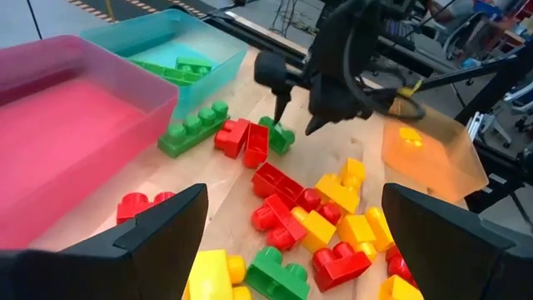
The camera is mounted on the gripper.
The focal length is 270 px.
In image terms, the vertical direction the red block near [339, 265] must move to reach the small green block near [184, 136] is up.
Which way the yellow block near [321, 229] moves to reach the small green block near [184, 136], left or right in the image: left.
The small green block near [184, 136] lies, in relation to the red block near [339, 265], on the left side of it in the image.
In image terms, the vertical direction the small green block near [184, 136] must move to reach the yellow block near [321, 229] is down.
